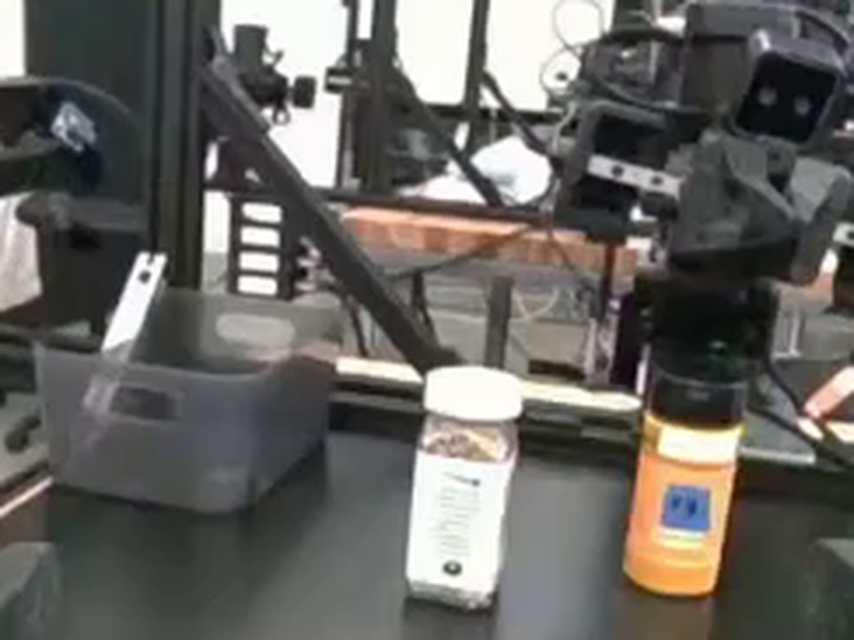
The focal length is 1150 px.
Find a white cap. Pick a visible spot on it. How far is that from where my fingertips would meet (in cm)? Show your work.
Where the fingertips would meet: pixel (462, 599), depth: about 10.9 cm
White cap: pixel (470, 393), depth: about 52.1 cm
Ahead = object depth - fingertip depth = 52.1 - 10.9 = 41.2 cm
Right of the fingertips: about 4.4 cm
Down from the fingertips: about -2.4 cm
Total distance = sqrt(ahead^2 + right^2 + down^2) = sqrt(41.2^2 + 4.4^2 + (-2.4)^2) = 41.5 cm
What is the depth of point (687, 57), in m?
0.594
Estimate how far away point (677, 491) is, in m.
0.552
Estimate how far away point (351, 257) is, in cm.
76.4
